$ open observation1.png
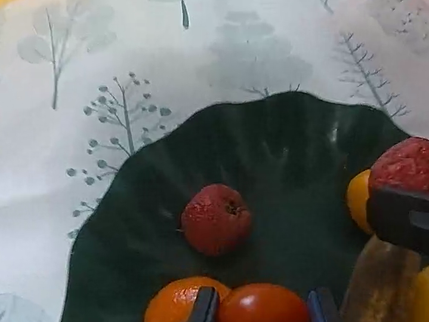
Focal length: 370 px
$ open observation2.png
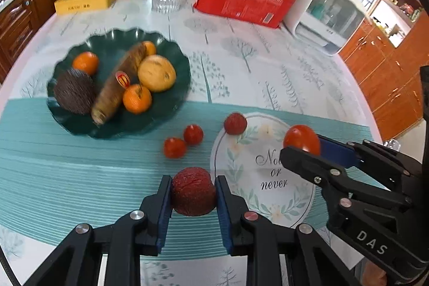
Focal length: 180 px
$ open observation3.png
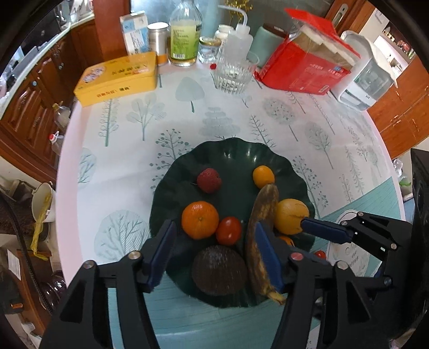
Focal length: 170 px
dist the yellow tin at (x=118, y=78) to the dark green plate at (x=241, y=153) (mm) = 274
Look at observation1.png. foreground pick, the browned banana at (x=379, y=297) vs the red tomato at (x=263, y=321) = red tomato
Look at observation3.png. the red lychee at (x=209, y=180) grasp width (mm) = 33
